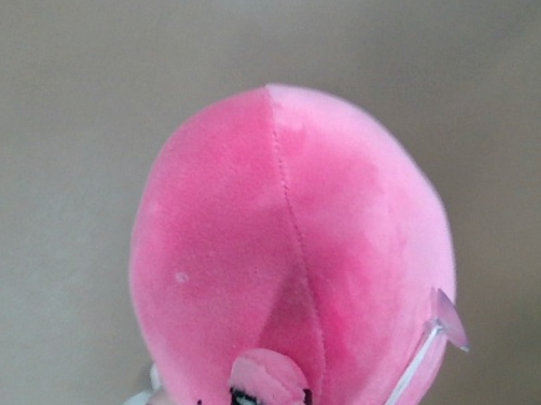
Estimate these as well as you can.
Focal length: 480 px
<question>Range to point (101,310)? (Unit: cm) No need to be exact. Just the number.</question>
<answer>63</answer>
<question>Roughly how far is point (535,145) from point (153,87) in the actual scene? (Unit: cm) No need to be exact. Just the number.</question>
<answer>42</answer>
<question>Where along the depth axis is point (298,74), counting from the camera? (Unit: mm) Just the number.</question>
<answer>507</answer>
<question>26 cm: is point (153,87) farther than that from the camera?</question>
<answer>yes</answer>
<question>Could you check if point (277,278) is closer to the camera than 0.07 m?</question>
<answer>no</answer>
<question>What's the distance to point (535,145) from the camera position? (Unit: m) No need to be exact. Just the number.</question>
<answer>0.53</answer>
